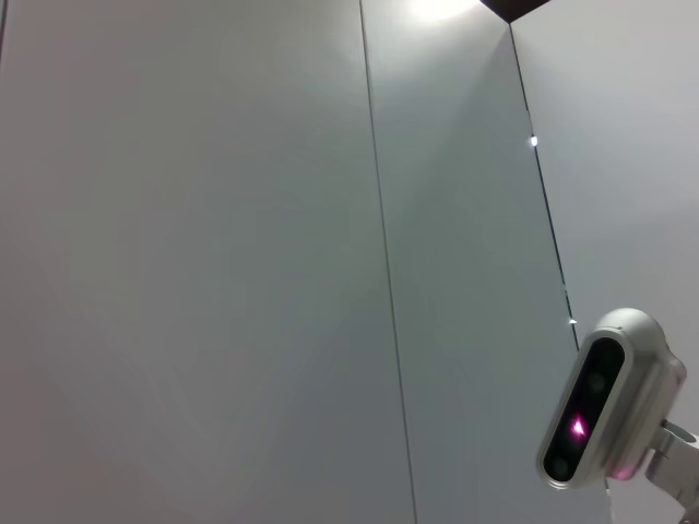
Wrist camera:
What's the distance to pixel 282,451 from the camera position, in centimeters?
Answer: Roughly 52.8 cm.
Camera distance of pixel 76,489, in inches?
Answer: About 16.3 in from the camera.
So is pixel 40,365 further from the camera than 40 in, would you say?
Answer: no
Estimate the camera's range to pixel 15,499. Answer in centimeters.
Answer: Estimated at 39.0 cm.
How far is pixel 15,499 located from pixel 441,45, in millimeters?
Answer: roughly 740 mm
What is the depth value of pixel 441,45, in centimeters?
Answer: 89.7 cm from the camera.
